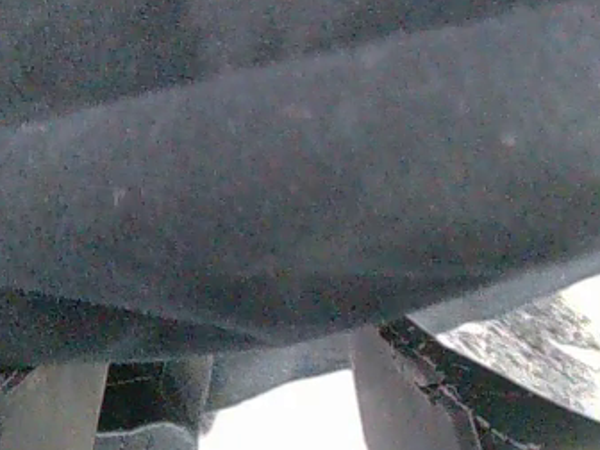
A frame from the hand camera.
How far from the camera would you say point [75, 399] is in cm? Roughly 11.7 centimeters.
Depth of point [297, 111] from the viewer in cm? Roughly 8.3 centimeters.
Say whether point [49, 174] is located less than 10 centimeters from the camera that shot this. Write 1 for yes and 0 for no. 1
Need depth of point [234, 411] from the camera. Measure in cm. Roughly 20.1 centimeters.
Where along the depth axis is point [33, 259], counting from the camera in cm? Roughly 8.5 centimeters.
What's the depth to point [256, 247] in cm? Roughly 8.4 centimeters.
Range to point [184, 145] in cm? Roughly 8.2 centimeters.
